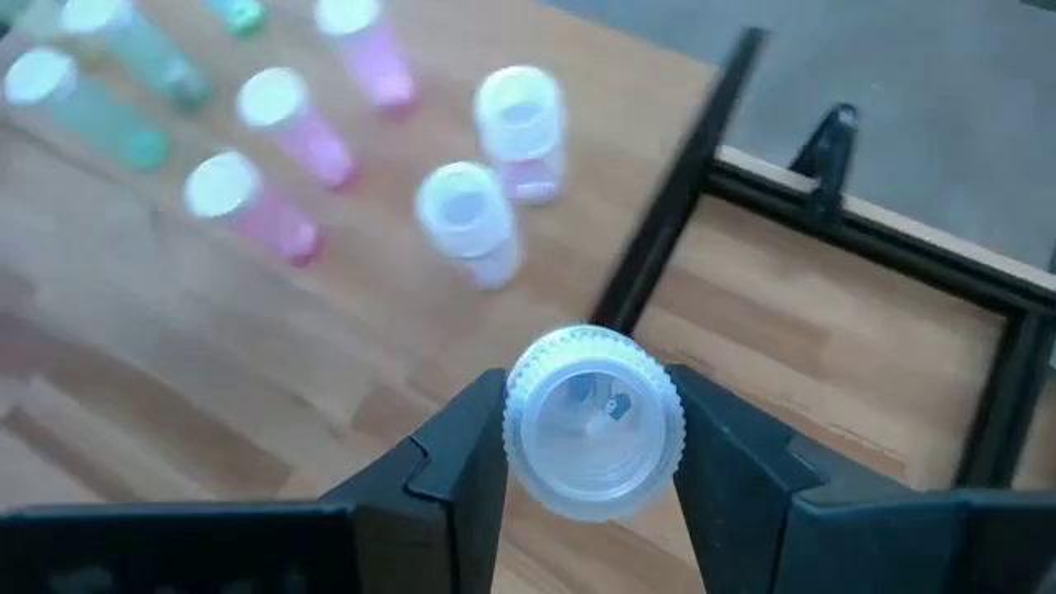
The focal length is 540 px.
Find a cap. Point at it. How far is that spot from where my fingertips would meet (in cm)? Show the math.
Where the fingertips would meet: pixel (591, 389), depth ≈ 10.9 cm
Cap: pixel (532, 444), depth ≈ 9.0 cm
Forward = object depth - fingertip depth = 9.0 - 10.9 = -1.9 cm
Right of the fingertips ≈ -1.2 cm
Down from the fingertips ≈ 0.6 cm
Total distance = √(forward² + right² + down²) = √((-1.9)² + (-1.2)² + 0.6²) = 2.3 cm
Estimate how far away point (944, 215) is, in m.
1.209
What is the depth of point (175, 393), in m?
0.404
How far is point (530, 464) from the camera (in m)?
0.089
